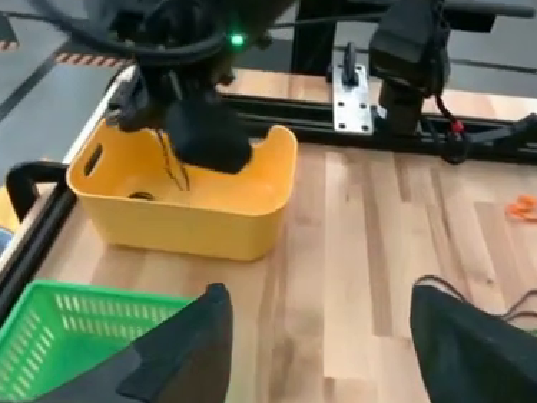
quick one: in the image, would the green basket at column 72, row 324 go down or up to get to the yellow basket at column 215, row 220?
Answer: up
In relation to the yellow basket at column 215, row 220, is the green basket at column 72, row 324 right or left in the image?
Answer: left
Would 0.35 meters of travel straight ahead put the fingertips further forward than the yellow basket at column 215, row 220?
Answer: yes
